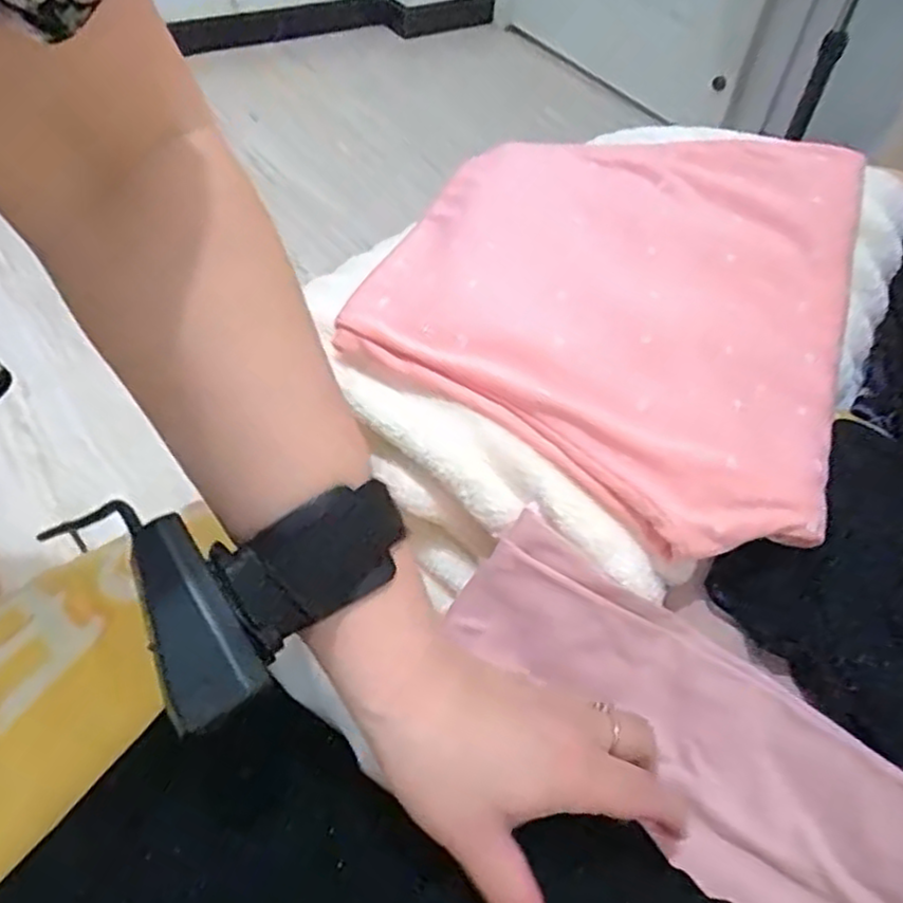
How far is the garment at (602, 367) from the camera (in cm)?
42.6
